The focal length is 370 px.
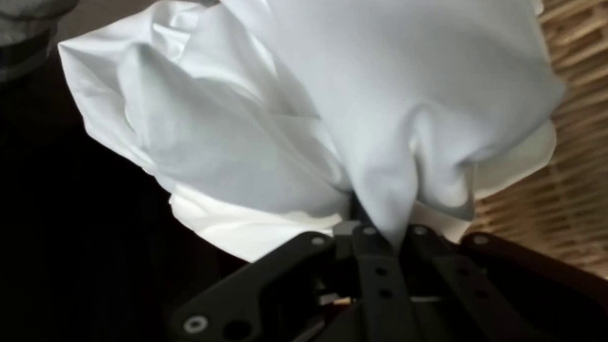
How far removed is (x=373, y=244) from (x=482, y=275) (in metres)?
0.03

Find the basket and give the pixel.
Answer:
(586,123)

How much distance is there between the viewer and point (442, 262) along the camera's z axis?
0.10 metres

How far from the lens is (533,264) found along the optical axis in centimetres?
10.7

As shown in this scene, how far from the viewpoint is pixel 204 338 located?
0.08 metres

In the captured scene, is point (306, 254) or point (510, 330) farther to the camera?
point (306, 254)

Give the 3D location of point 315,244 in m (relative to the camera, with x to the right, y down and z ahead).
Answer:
(0.003, 0.024, 0.117)

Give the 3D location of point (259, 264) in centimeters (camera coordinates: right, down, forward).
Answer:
(-1.3, 2.7, 10.8)

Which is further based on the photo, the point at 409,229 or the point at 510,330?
the point at 409,229

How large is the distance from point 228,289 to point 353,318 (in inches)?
1.30

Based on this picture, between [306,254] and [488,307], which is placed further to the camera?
[306,254]

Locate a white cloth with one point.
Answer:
[281, 109]

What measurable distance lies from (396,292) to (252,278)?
0.126ft

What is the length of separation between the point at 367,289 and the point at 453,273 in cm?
2.5

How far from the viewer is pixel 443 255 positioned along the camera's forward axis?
10.6 centimetres

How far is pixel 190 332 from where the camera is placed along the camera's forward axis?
0.08 m

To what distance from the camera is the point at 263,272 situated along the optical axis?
10.4 cm

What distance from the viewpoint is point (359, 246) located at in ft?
0.38

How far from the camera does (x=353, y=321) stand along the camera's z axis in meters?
0.09
